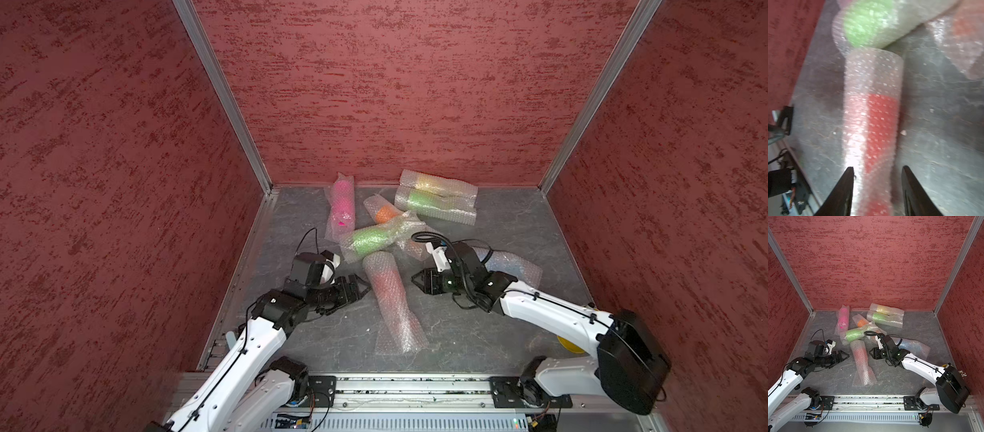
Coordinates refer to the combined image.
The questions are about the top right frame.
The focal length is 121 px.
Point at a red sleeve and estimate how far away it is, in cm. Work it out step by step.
Pixel: (874, 115)
Edge pixels: (843, 130), (897, 133)
Size in pixels = √((897 - 843)² + (133 - 130)²) = 54 px
Actual size ≈ 8.6 cm
Distance from the camera = focal length × actual size / size in pixels = 121 × 8.6 / 54 = 19.3 cm
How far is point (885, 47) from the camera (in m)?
0.276
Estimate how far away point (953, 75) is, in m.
0.188
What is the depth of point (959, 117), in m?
0.172
